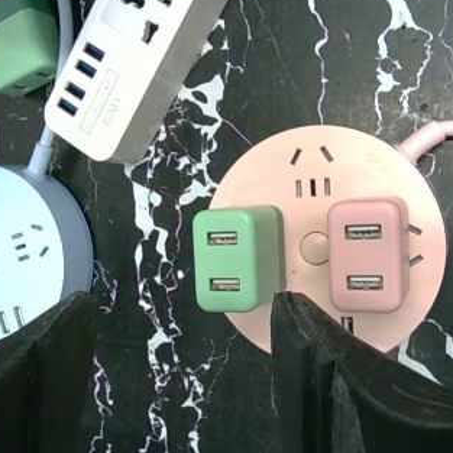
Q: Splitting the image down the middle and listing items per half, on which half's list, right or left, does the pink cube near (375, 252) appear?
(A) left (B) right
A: B
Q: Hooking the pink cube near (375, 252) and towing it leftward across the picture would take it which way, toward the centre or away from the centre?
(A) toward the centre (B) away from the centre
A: A
